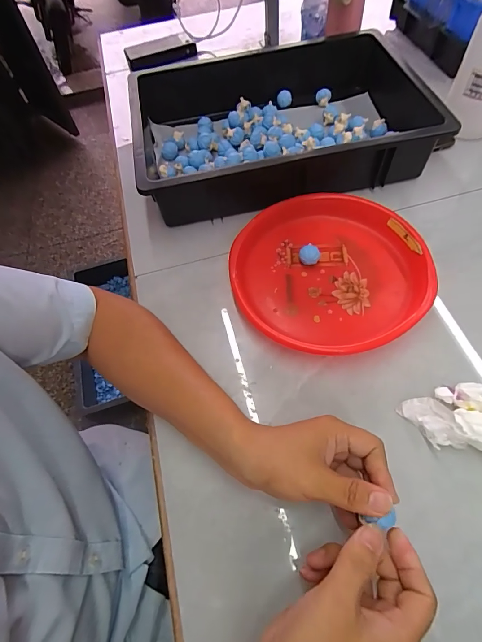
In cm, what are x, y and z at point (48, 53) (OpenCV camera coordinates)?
(-119.1, -165.8, 219.1)

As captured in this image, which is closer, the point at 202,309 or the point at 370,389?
the point at 370,389

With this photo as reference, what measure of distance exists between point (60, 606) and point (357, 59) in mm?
862

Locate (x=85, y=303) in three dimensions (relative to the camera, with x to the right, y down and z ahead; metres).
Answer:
(-0.169, -0.019, 0.385)

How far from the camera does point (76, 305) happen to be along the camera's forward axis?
14.76 inches

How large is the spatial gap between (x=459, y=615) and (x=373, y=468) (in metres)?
0.142

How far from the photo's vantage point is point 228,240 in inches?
21.02

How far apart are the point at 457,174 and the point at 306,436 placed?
0.518 metres

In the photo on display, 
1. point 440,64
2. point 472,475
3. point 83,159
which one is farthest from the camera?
point 83,159

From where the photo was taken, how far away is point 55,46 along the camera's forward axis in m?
2.161

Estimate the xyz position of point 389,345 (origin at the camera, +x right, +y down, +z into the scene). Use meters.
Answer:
(0.176, 0.029, 0.418)

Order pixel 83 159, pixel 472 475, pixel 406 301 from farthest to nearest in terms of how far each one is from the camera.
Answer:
pixel 83 159 > pixel 406 301 > pixel 472 475

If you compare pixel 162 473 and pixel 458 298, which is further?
pixel 458 298

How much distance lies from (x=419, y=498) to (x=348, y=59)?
0.691m

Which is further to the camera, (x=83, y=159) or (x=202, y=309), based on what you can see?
(x=83, y=159)

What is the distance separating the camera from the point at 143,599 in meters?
0.439

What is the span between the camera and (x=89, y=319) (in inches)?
15.06

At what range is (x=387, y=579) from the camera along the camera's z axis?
282 mm

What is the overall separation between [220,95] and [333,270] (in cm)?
40.9

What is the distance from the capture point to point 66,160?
1.857 meters

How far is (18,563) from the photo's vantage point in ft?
0.999

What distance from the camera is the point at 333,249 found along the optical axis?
1.660 feet

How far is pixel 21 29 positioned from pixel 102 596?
2035 mm
